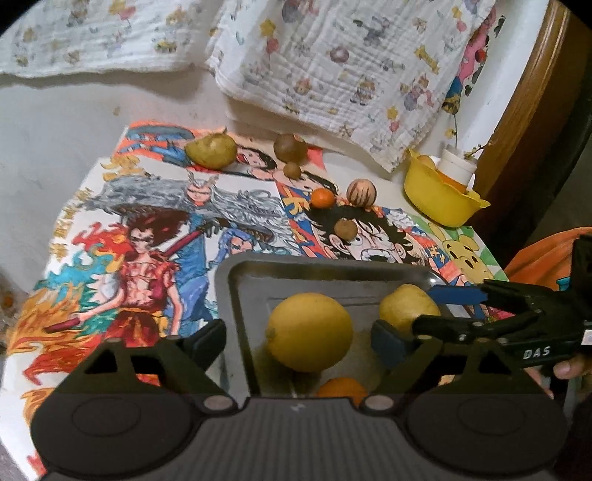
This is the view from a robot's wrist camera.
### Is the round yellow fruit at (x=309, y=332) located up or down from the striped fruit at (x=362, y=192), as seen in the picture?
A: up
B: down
B: down

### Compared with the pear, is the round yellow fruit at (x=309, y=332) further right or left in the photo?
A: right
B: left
A: right

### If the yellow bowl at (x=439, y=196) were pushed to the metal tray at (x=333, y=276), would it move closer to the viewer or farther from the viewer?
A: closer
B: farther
A: closer

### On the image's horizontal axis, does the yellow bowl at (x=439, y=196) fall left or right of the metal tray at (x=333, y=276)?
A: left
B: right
B: right

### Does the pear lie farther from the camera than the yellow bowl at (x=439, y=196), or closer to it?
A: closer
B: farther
A: closer

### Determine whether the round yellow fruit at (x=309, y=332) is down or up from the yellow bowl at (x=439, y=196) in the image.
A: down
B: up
A: down

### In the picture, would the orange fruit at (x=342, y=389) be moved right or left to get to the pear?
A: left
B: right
A: left

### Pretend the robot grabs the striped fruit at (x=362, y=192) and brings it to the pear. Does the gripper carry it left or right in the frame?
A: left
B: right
A: left

